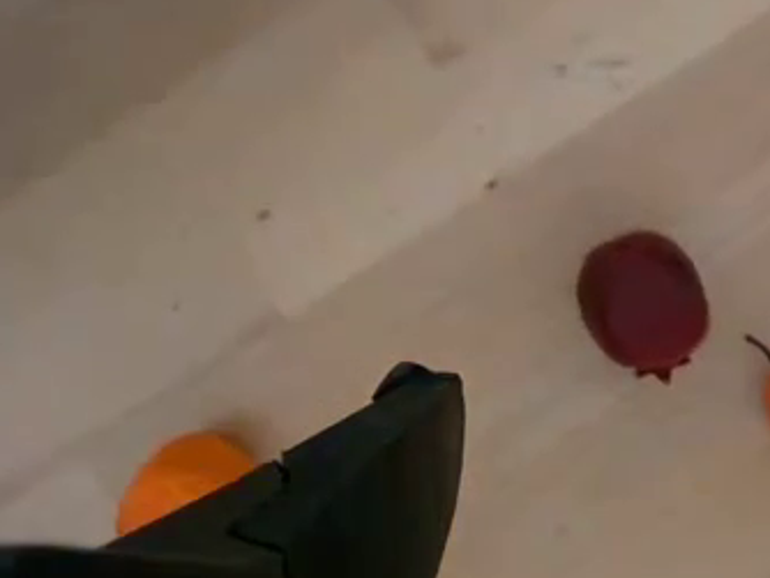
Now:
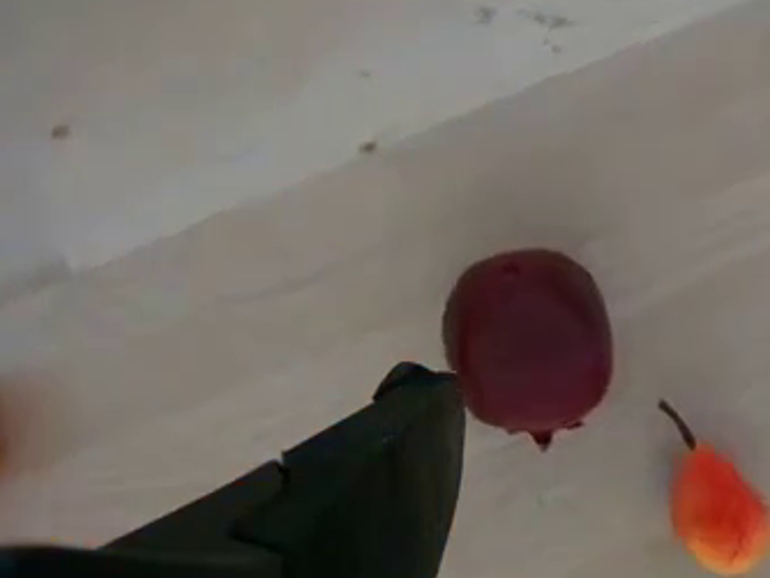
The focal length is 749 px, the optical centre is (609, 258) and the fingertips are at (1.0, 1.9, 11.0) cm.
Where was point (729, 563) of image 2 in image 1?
out of view
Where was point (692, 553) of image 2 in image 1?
out of view
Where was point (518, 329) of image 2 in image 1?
[636, 292]
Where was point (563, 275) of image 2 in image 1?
[660, 246]
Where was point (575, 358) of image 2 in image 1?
[680, 308]
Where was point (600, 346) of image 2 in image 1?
[697, 296]
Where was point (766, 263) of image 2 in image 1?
out of view
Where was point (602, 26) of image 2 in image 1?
[648, 61]
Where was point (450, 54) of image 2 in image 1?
[540, 103]
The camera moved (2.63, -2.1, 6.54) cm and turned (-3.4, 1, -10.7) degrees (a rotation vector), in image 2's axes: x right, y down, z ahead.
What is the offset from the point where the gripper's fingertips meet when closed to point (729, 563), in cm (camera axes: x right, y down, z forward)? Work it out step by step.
In image 1: out of view, so can't triangulate
Estimated depth ≈ 20.6 cm
Right of the camera = (x - centre x) * depth / focal length = (729 - 609) * 20.6 / 749 = 3.3 cm
Down from the camera = (y - centre y) * depth / focal length = (563 - 258) * 20.6 / 749 = 8.4 cm
Offset = (right, down, depth) - fingertips = (3.3, 8.4, 20.6) - (1.0, 1.9, 11.0) = (2.3, 6.5, 9.6) cm
Between the fingers? no
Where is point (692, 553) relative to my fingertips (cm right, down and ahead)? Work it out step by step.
In image 1: out of view, so can't triangulate
Estimated depth ≈ 20.9 cm
Right of the camera = (x - centre x) * depth / focal length = (692 - 609) * 20.9 / 749 = 2.3 cm
Down from the camera = (y - centre y) * depth / focal length = (553 - 258) * 20.9 / 749 = 8.2 cm
Offset = (right, down, depth) - fingertips = (2.3, 8.2, 20.9) - (1.0, 1.9, 11.0) = (1.3, 6.3, 9.9) cm
Between the fingers? no
